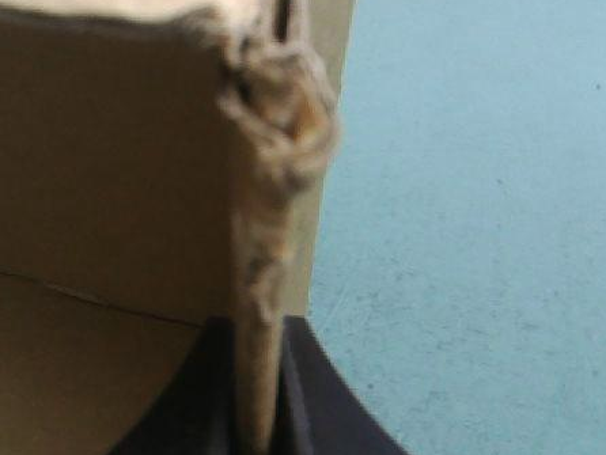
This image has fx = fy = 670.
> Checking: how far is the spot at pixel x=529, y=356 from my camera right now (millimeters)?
Roughly 262 mm.
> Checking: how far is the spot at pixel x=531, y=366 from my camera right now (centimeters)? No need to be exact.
26 cm, roughly.
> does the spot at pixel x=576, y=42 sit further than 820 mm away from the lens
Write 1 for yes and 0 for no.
0
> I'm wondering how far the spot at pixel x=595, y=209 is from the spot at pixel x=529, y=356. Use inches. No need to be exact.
I get 3 in.
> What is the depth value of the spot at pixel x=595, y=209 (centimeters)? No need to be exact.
The depth is 30 cm.
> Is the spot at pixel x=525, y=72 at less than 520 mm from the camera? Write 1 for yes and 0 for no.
1
